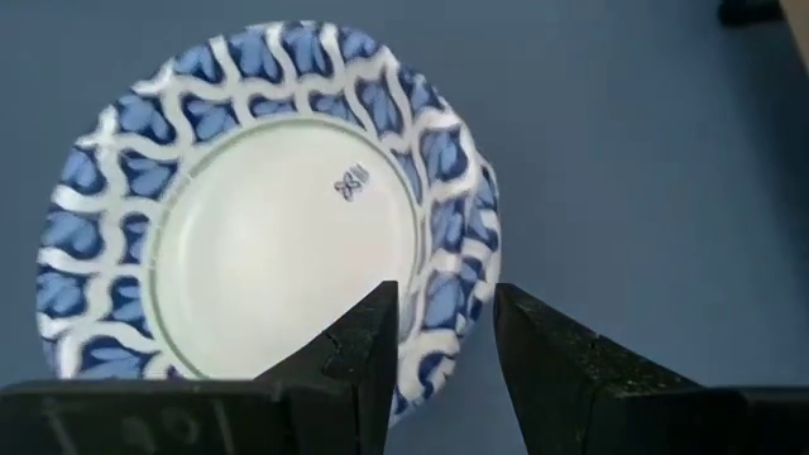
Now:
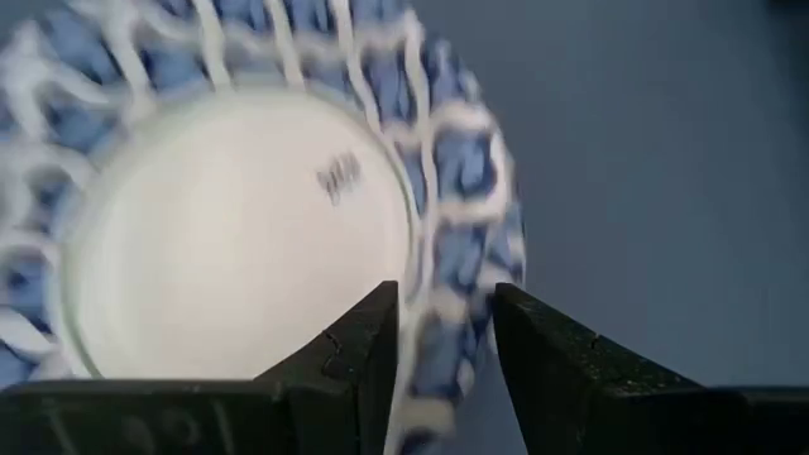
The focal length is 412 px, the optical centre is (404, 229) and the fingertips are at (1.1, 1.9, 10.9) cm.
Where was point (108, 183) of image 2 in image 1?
[175, 218]
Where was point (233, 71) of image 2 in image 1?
[257, 116]
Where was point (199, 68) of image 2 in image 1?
[232, 119]
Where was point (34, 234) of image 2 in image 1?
[130, 266]
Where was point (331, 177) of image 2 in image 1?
[345, 185]
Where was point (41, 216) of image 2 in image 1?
[132, 253]
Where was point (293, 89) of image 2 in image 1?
[306, 120]
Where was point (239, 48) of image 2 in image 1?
[260, 98]
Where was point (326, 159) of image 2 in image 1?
[340, 173]
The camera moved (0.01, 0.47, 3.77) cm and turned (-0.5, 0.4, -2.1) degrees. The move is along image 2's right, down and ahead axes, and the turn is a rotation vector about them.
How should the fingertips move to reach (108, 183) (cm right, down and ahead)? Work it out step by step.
In image 1: (175, 218)
Lens distortion: small
Without the rotation = (175, 218) rotated by (0.5, -0.4, 2.1) degrees = (172, 206)
Disparity in x = 172 - 108 = 64 px
Pixels from centre = 172 - 404 = -232 px
Depth = (focal length * move right - pixels from centre * move ahead) / disparity = (412 * 0.01 - (-232) * 3.77) / 64 = (4.12 - (-874.64)) / 64 = 878.76 / 64 = 13.7 cm
Right of the camera ~ -10.0 cm
Down from the camera ~ -1.5 cm
Offset = (right, down, depth) - fingertips = (-10.0, -1.5, 13.7) - (1.1, 1.9, 10.9) = (-11.1, -3.4, 2.8) cm
Between the fingers? no
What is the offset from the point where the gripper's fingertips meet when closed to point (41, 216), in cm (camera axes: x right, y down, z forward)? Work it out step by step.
In image 1: (132, 253)
Lens distortion: small
Without the rotation = (132, 253) rotated by (0.5, -0.4, 2.1) degrees = (127, 239)
Disparity in x = 127 - 41 = 86 px
Pixels from centre = 127 - 404 = -277 px
Depth = (focal length * move right - pixels from centre * move ahead) / disparity = (412 * 0.01 - (-277) * 3.77) / 86 = (4.12 - (-1044.29)) / 86 = 1048.41 / 86 = 12.2 cm
Right of the camera = (x - centre x) * depth / focal length = (41 - 404) * 12.2 / 412 = -10.7 cm
Down from the camera = (y - centre y) * depth / focal length = (216 - 229) * 12.2 / 412 = -0.4 cm
Offset = (right, down, depth) - fingertips = (-10.7, -0.4, 12.2) - (1.1, 1.9, 10.9) = (-11.8, -2.3, 1.3) cm
Between the fingers? no
